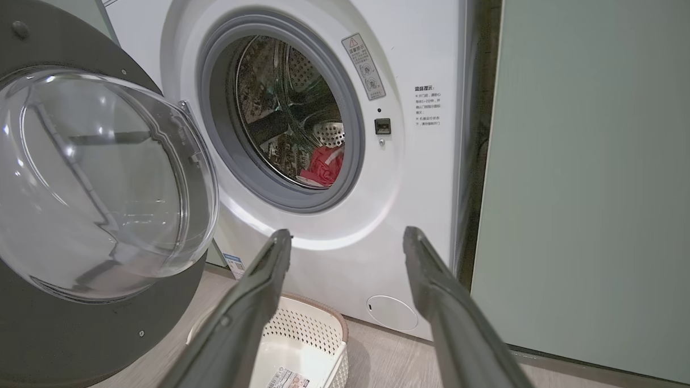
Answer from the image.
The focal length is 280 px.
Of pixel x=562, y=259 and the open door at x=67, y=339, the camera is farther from pixel x=562, y=259.
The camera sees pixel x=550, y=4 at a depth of 24.6 cm.
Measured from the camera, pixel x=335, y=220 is 53.1 cm away.
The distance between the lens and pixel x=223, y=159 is 56.4 cm.
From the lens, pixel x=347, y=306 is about 63.6 cm away.
